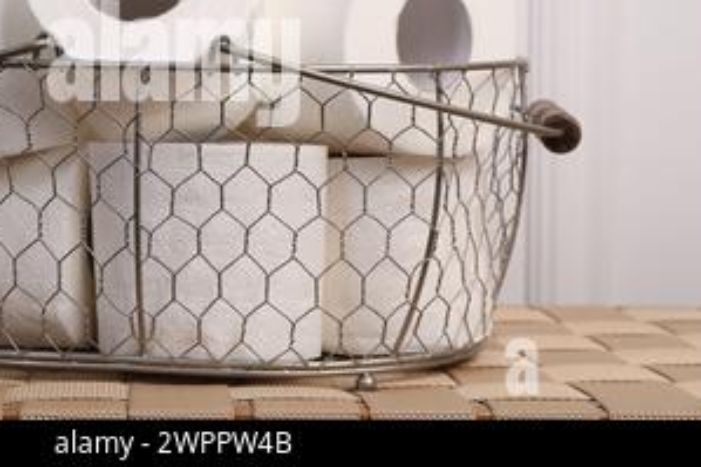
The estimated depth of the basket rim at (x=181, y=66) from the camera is 104.3 centimeters.
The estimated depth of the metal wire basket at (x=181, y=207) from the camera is 106.7 centimeters.
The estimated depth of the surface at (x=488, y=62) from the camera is 110.9 centimeters.
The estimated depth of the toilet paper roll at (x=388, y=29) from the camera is 108.2 centimeters.
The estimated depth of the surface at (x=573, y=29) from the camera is 149.1 centimeters.
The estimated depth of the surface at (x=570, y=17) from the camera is 149.0 centimeters.
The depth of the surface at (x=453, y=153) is 109.8 centimeters.
